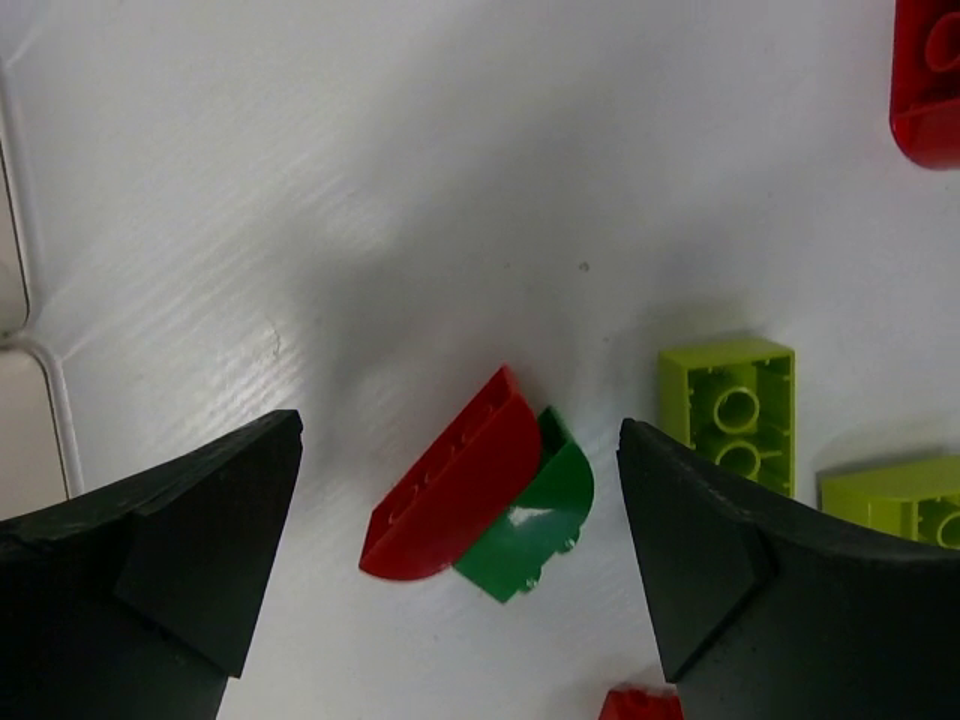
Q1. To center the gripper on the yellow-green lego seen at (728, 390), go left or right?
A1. Right.

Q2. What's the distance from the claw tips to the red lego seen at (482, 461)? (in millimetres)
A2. ~10 millimetres.

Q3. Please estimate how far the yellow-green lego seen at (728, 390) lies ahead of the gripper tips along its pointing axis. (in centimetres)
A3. ~1.5 centimetres.

